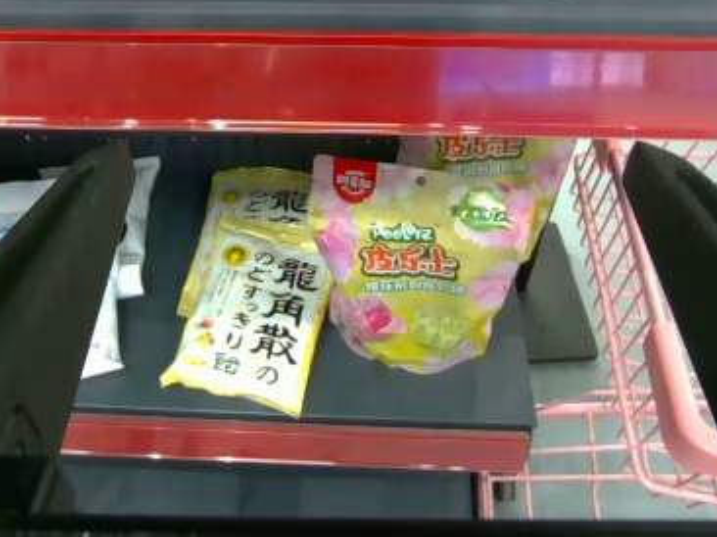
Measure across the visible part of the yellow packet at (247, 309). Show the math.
True size ≈ 11.8 cm
Opposite edges: (200, 298), (320, 327)
Size in the image = √((320 - 200)² + (327 - 298)²) = 123 px
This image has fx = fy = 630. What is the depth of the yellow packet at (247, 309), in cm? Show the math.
Depth = focal length · true size / size in the image = 630 · 11.8 / 123 = 60.4 cm
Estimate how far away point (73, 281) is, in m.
0.099
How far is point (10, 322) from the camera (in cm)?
8.2
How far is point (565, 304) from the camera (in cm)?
123.4
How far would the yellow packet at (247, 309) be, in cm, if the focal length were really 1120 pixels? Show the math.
Depth = focal length · true size / size in the image = 1120 · 11.8 / 123 = 107.4 cm
